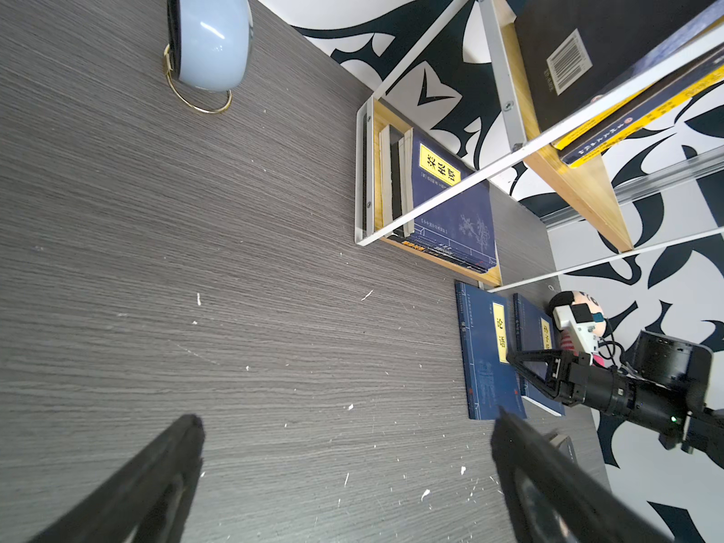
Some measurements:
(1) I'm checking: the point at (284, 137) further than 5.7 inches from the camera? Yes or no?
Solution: Yes.
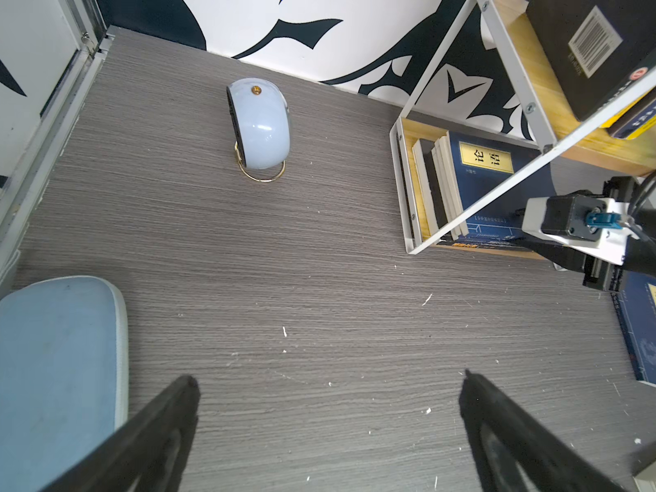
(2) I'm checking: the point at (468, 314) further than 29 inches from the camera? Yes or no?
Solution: No.
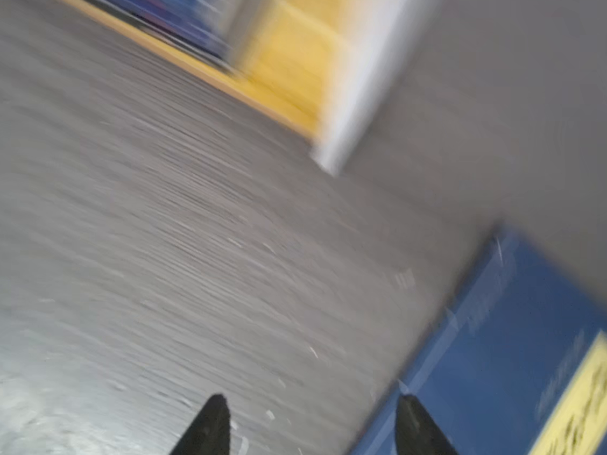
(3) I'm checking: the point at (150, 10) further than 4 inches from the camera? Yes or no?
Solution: Yes.
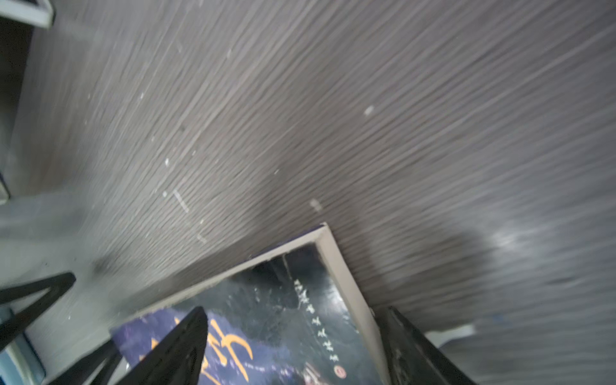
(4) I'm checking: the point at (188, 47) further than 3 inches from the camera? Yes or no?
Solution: Yes.
